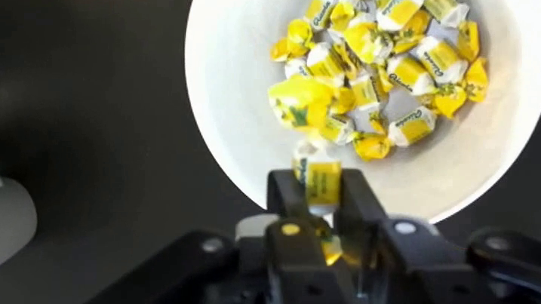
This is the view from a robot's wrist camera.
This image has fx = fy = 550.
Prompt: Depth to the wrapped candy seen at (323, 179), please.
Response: It's 0.170 m away.

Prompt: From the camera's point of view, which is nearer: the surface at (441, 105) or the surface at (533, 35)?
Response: That's the surface at (533, 35).

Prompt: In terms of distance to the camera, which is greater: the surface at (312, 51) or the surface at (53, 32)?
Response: I'd go with the surface at (53, 32).

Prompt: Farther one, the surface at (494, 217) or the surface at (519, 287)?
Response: The surface at (494, 217), it's more distant.

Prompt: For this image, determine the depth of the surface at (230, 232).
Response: The surface at (230, 232) sits about 0.384 m away.

